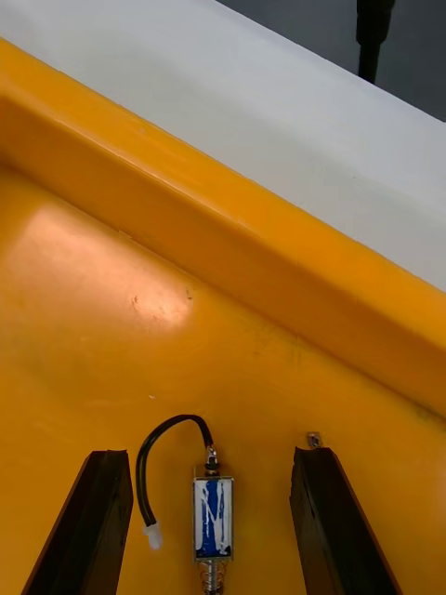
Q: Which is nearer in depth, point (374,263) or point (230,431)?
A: point (374,263)
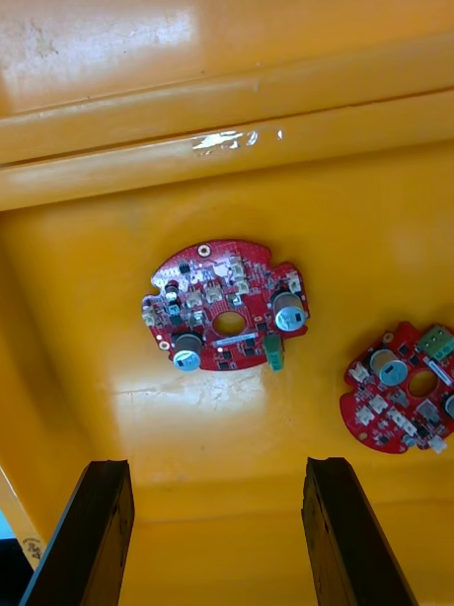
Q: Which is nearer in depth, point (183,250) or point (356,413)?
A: point (183,250)
